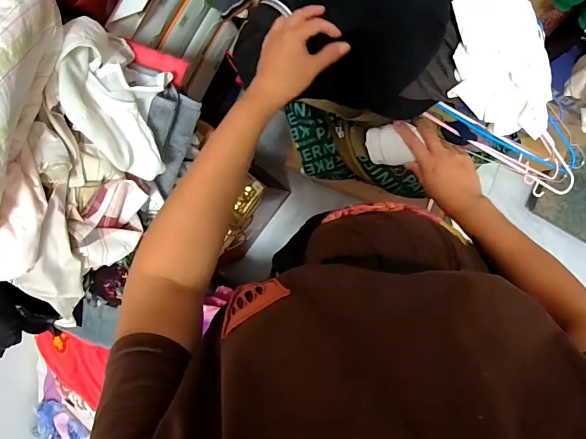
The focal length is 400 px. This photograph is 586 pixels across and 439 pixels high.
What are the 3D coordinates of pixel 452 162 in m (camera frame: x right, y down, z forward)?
(0.219, -0.081, 0.510)

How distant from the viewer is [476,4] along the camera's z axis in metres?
0.45

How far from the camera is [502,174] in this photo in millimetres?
1303

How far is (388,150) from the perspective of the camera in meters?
0.56

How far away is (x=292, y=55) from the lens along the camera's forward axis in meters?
0.42

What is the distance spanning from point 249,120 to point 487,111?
359 millimetres

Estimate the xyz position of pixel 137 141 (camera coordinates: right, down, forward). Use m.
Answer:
(-0.286, -0.133, 0.661)

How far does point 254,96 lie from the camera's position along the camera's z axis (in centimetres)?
40.5

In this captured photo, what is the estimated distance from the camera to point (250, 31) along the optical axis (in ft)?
1.63

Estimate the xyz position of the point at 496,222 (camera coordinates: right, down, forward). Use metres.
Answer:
(0.262, 0.005, 0.464)

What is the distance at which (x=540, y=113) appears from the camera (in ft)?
1.60

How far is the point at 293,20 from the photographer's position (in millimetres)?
439

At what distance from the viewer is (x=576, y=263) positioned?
1.22 metres
